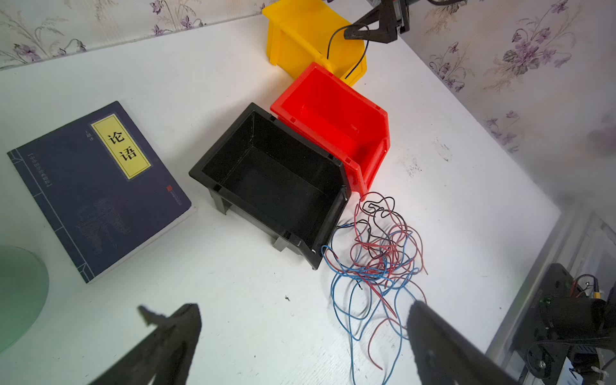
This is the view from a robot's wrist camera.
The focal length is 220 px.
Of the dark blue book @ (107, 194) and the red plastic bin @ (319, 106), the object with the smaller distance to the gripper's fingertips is the dark blue book.
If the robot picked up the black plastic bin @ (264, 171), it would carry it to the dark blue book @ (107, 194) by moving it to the left in the frame.
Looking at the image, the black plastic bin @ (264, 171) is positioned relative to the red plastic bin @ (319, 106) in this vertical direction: down.
